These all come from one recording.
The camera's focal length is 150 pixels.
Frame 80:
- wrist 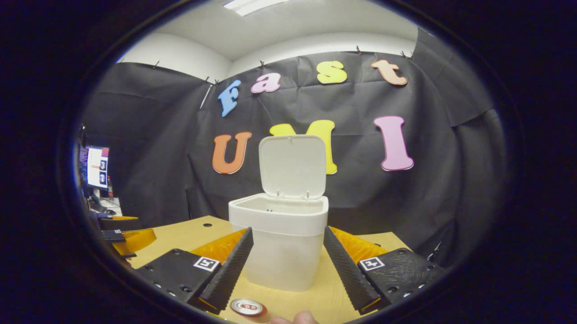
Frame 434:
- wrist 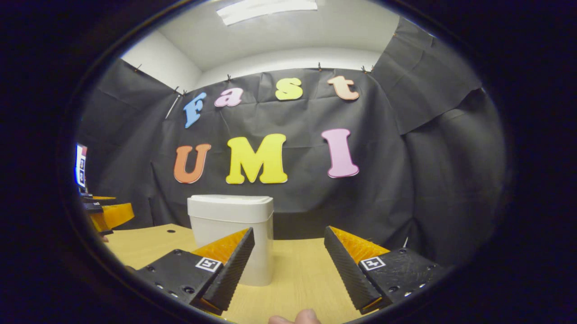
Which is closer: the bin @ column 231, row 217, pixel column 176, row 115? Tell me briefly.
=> The bin @ column 231, row 217, I think.
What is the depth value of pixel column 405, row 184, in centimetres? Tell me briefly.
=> 62.0 cm from the camera.
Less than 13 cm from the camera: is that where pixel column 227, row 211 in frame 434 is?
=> no
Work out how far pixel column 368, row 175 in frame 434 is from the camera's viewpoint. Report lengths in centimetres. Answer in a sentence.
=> The camera is 67.9 cm from pixel column 368, row 175 in frame 434.
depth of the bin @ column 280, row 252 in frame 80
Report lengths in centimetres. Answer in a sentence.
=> Its depth is about 23.0 cm.
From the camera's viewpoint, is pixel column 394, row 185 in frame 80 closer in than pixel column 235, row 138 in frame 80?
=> yes
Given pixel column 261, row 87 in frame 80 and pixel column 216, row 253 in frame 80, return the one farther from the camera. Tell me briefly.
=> Pixel column 261, row 87 in frame 80.
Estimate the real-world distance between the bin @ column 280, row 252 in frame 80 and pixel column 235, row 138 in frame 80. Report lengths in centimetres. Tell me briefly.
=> Estimated: 82.2 cm.
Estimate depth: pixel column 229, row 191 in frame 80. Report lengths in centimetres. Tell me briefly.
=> 81.2 cm or so.
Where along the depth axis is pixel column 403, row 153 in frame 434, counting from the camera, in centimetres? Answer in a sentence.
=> I'd say 64.4 cm.
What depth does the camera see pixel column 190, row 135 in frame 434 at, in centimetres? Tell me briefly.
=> Around 85.0 cm.
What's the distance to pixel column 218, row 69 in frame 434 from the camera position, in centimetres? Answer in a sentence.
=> Pixel column 218, row 69 in frame 434 sits about 149.8 cm away.
